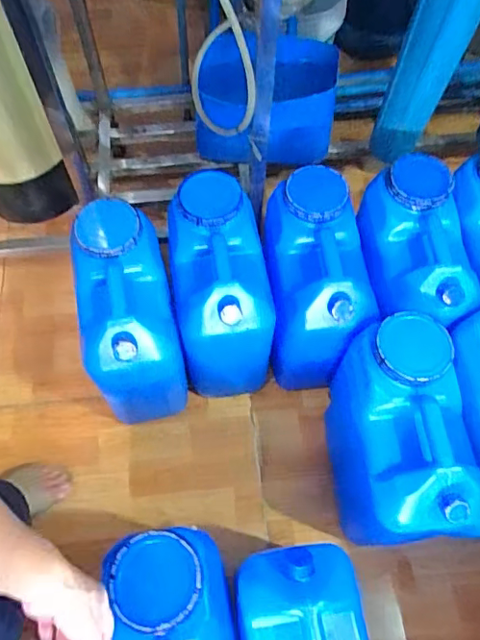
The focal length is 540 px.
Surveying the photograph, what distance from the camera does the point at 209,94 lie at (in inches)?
45.75

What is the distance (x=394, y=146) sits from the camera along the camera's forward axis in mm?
1351

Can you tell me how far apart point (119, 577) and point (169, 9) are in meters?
1.883

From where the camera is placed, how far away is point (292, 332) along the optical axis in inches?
39.72

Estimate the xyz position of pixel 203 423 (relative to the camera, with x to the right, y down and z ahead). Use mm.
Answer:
(-87, 239, 1274)

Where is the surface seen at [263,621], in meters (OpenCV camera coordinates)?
(0.030, 0.409, 0.764)

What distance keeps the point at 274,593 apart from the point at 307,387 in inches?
22.84

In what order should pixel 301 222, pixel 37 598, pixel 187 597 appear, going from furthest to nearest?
pixel 301 222
pixel 187 597
pixel 37 598

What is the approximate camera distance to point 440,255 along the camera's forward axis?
1.070 metres

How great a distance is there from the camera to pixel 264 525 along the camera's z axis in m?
1.179

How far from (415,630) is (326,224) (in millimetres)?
829

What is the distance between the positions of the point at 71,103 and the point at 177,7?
873 mm

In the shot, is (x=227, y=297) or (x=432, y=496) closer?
(x=432, y=496)

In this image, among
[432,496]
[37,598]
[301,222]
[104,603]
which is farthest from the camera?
[301,222]

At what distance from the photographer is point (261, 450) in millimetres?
1255

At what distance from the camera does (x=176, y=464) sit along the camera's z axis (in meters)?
1.233

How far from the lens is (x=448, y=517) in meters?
0.787

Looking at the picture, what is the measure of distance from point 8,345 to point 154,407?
0.476m

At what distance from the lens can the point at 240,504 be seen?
3.928 feet

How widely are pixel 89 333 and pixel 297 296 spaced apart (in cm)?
37.7

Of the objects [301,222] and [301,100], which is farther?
[301,100]

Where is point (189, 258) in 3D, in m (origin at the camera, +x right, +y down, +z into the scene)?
(-0.099, -0.121, 1.027)

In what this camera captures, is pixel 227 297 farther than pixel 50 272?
No
